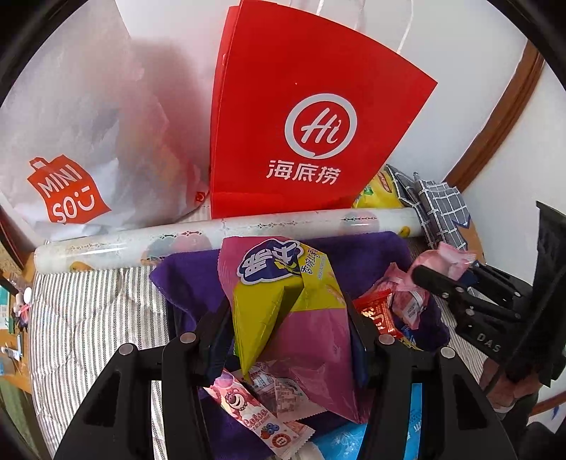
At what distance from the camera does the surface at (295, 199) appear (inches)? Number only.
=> 11.7
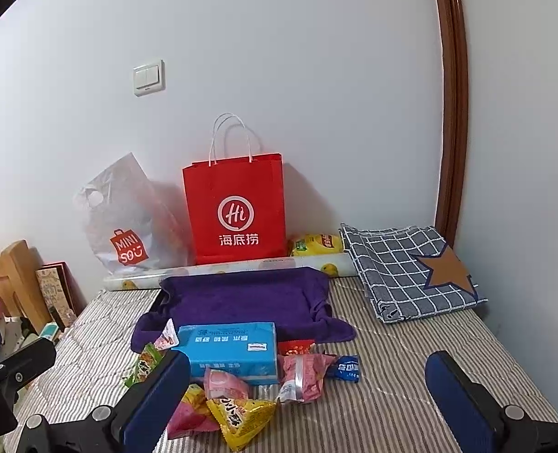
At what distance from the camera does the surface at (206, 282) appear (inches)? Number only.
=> 24.4
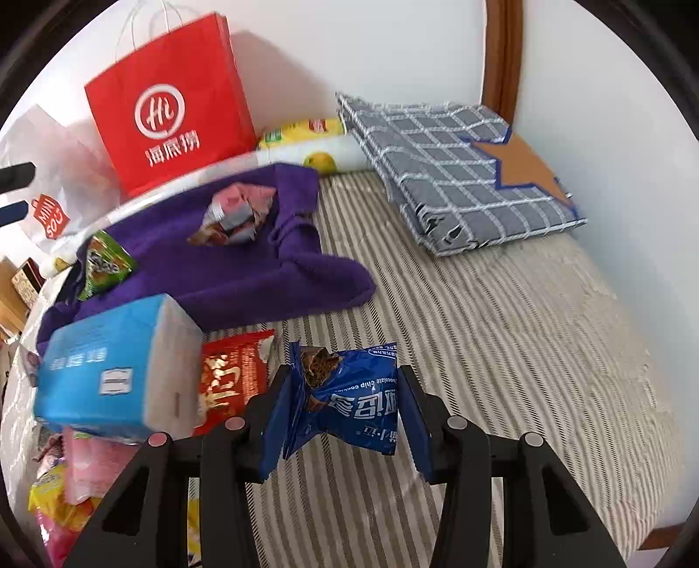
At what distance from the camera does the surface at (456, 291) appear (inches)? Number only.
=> 7.8
